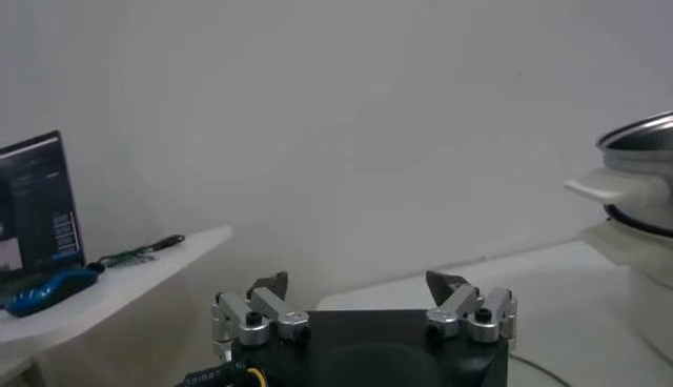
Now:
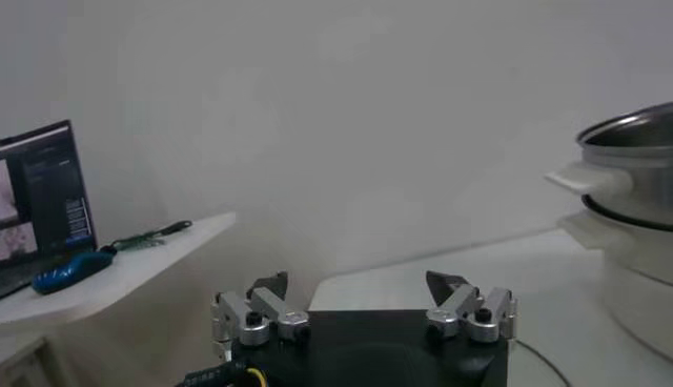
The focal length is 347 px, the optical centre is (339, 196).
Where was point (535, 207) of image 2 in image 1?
[546, 218]
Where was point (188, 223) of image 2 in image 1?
[181, 237]
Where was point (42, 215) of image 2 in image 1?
[28, 230]
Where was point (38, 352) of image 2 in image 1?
[24, 376]
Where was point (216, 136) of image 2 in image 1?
[212, 147]
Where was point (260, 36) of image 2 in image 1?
[257, 44]
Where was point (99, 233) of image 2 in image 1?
[87, 249]
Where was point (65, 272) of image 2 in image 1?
[43, 292]
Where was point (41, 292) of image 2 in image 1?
[17, 314]
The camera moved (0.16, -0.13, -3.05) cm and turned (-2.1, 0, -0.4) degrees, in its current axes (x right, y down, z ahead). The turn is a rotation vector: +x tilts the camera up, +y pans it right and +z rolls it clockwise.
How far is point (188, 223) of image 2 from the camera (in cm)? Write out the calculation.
Same point in image 1: (181, 237)
Lens distortion: small
Corrected for the turn = (181, 237) rotated by (2.1, 0, 0.4) degrees = (181, 223)
Disparity in x = 181 − 188 = -7 px, too small to triangulate
Estimated depth ≈ 61.9 cm
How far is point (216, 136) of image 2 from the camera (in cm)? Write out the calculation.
Same point in image 1: (212, 147)
Lens distortion: small
Corrected for the turn = (212, 147) rotated by (2.1, 0, 0.4) degrees = (212, 133)
Disparity in x = 212 − 216 = -4 px, too small to triangulate
Estimated depth ≈ 73.6 cm
